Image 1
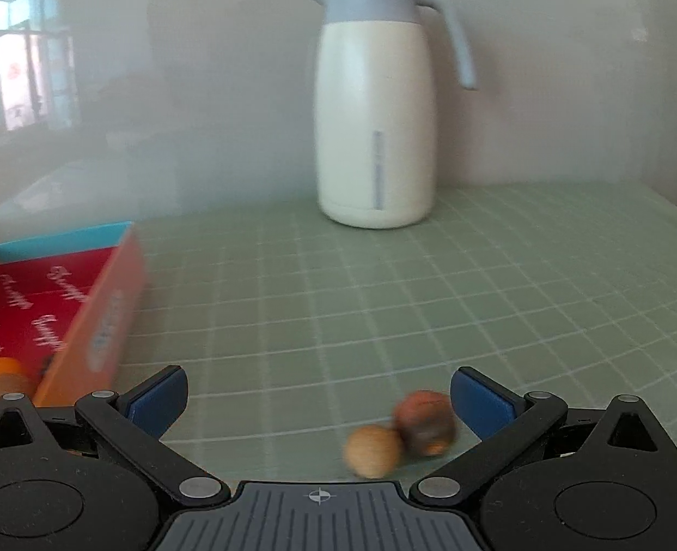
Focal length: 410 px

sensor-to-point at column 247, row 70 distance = 17 in
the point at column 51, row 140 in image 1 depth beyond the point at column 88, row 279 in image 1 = 4 in
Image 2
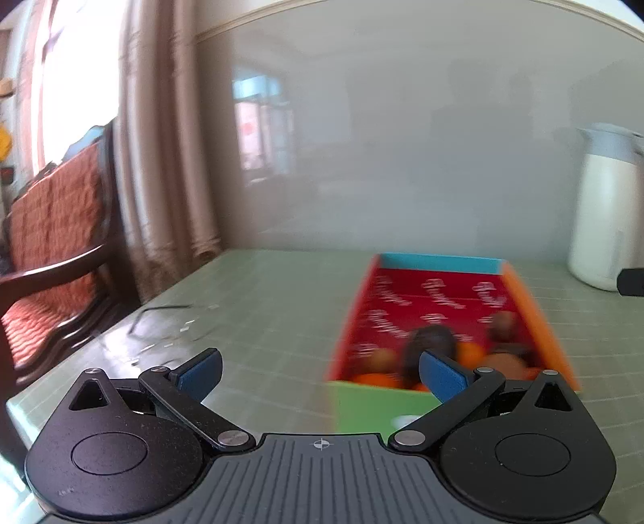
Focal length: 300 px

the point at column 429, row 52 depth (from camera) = 16 in
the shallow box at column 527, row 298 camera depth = 10 in
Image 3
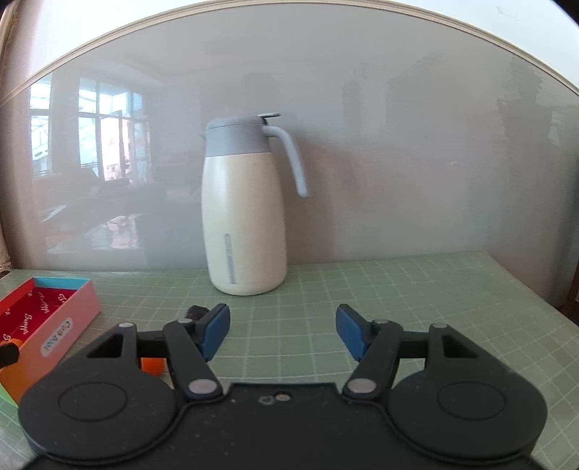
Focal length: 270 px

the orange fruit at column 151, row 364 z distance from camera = 9 in
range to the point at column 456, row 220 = 20 in
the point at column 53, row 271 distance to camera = 20 in
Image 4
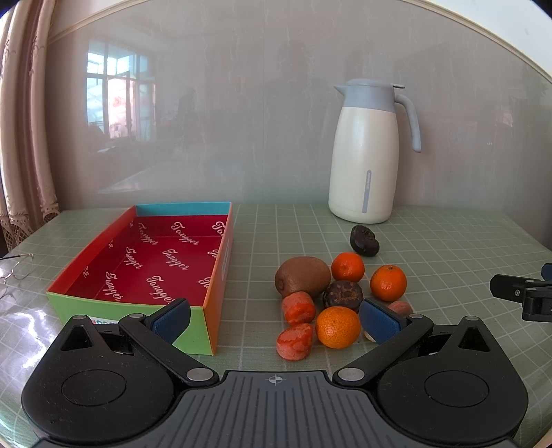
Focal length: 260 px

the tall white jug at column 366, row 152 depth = 16 in
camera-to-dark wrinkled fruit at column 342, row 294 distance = 10 in
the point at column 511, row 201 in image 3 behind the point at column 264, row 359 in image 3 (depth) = 8 in
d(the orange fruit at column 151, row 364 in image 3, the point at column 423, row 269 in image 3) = 18 in
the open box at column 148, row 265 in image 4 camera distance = 13 in
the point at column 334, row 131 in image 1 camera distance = 15 in
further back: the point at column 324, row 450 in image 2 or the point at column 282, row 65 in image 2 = The point at column 282, row 65 in image 2
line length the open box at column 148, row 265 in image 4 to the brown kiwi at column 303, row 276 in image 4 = 8 in
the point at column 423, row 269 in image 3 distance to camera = 18 in
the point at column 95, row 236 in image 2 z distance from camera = 24 in
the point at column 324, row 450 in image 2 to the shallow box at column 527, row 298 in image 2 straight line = 11 in
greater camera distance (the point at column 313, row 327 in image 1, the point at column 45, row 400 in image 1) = The point at column 313, row 327 in image 1
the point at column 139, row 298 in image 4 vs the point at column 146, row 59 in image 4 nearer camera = The point at column 139, row 298 in image 4
